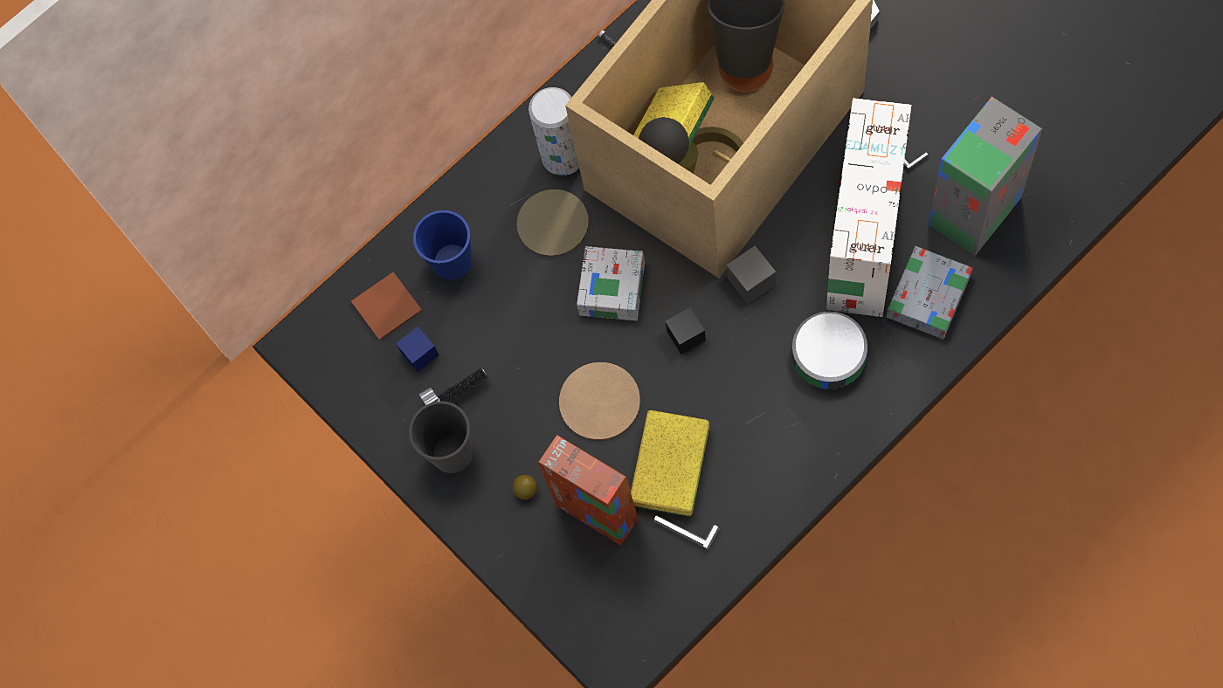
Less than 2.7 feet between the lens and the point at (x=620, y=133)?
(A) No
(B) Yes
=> A
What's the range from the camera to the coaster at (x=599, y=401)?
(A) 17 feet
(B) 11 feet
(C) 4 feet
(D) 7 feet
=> D
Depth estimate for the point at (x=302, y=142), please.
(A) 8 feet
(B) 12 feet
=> A
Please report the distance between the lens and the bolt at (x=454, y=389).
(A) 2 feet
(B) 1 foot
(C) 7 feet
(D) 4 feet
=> C
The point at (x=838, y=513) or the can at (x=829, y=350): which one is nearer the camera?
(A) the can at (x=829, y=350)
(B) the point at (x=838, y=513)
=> A
